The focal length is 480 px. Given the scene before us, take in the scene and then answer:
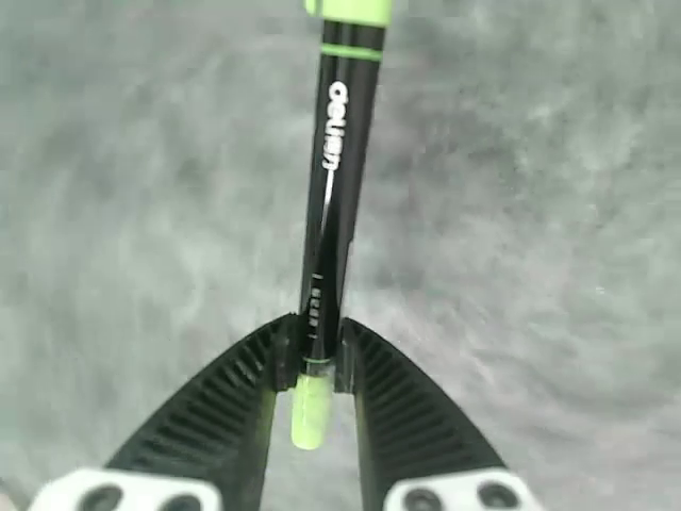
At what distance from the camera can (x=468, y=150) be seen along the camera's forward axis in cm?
14.0

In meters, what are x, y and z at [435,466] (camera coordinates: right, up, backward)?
(0.017, -0.037, -0.083)

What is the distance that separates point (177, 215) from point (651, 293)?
0.16m

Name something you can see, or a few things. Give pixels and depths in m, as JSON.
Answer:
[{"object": "pen", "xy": [339, 161], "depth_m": 0.099}]

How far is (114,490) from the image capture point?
7.2cm

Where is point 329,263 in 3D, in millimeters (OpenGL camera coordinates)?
(-1, -3, -113)

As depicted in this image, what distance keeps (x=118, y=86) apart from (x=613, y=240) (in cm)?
15.5

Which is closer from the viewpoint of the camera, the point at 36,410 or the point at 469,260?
the point at 469,260

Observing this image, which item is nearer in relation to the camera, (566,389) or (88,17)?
(88,17)

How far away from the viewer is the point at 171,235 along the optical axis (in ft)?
0.52

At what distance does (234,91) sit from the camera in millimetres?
133

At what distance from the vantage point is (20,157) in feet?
0.47

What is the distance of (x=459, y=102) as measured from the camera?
0.13 m

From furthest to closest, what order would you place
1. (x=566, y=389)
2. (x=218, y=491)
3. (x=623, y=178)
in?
1. (x=566, y=389)
2. (x=623, y=178)
3. (x=218, y=491)

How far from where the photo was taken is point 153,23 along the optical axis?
0.12 meters

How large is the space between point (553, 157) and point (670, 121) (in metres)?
0.03

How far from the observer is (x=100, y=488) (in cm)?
7.2

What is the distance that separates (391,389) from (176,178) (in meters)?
0.09
